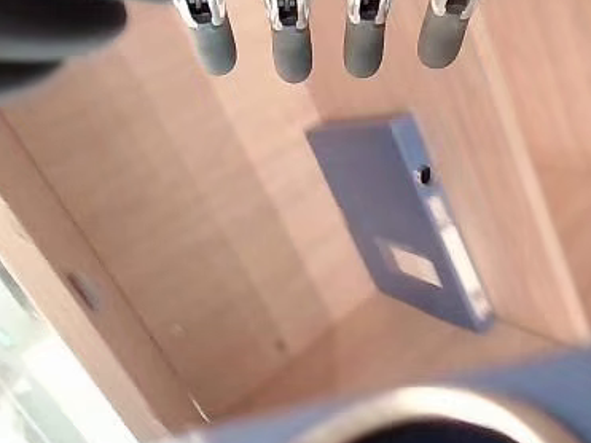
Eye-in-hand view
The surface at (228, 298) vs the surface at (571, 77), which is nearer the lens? surface at (228, 298)
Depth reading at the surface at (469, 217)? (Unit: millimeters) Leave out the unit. 400
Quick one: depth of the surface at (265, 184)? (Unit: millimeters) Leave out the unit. 465
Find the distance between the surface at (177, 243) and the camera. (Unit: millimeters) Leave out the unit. 427
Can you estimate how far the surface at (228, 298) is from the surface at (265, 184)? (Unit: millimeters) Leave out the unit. 111
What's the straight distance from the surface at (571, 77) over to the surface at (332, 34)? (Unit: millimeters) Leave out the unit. 287
